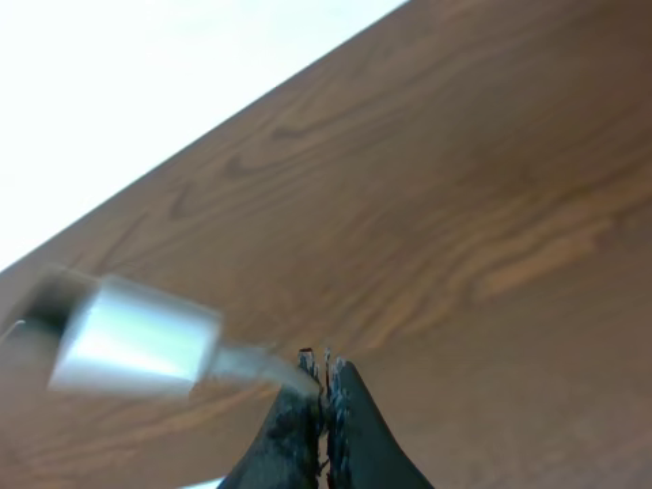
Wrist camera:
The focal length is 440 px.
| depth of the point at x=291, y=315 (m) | 0.433 |
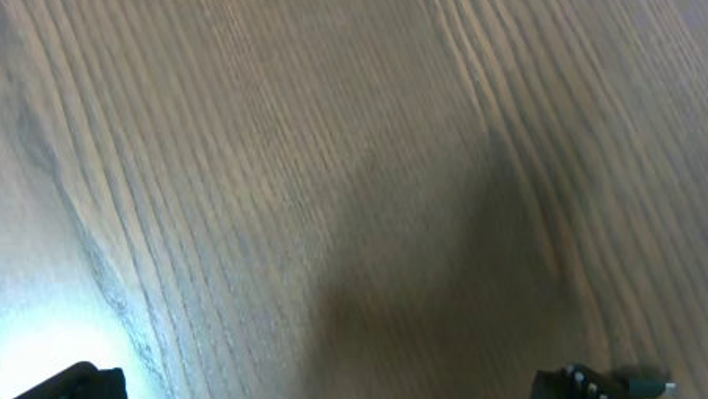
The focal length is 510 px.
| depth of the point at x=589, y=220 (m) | 0.262 |
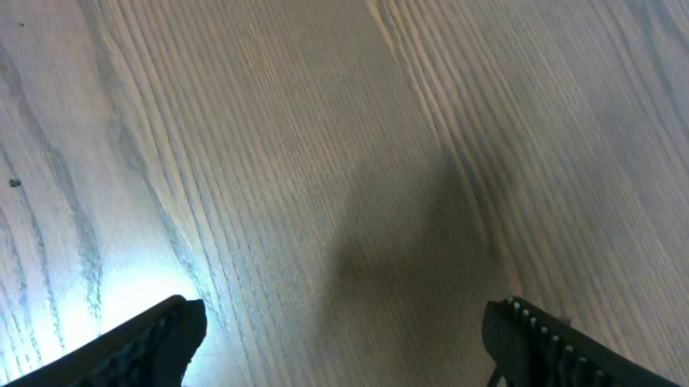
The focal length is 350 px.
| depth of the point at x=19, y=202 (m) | 0.208 |
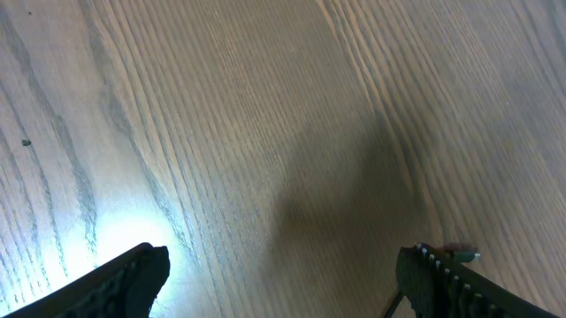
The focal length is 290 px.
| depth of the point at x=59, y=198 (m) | 0.209 |
